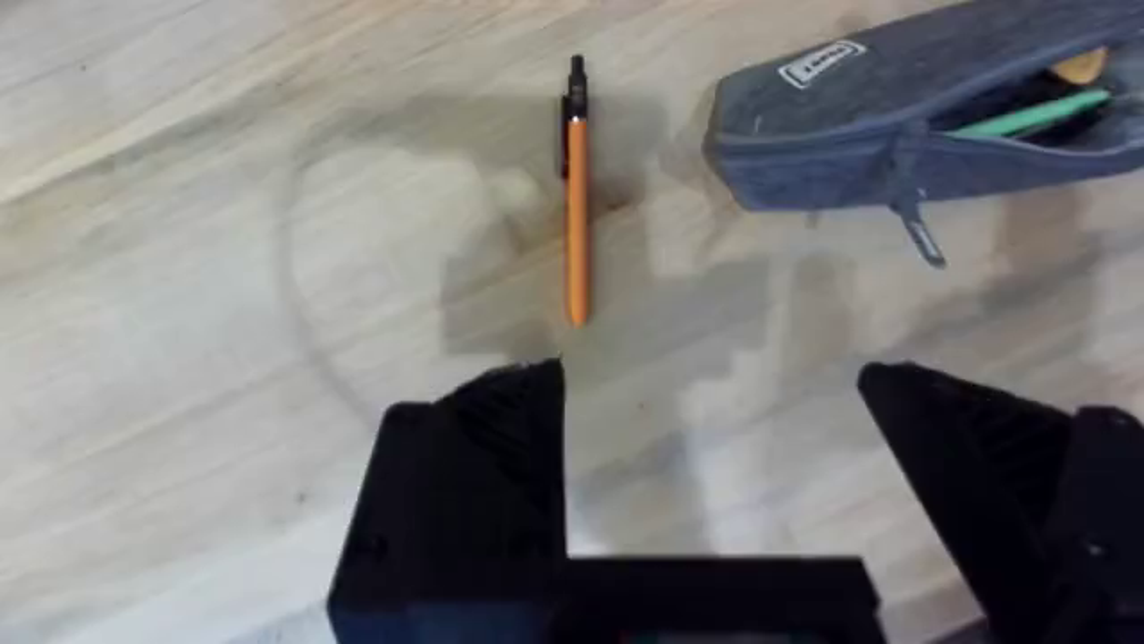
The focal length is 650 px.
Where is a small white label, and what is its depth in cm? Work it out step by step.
Pixel: (799, 72)
Edge pixels: (788, 81), (855, 43)
Apparent size = √((855 - 788)² + (81 - 43)²) = 77 px
Actual size ≈ 3.9 cm
Distance from the camera = focal length · actual size / apparent size = 650 · 3.9 / 77 = 32.9 cm
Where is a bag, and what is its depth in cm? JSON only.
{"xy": [835, 118], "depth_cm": 28.9}
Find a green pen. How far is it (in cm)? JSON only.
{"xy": [1043, 115], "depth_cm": 35.1}
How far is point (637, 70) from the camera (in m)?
0.358
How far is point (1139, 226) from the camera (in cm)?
40.5
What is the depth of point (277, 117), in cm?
34.5
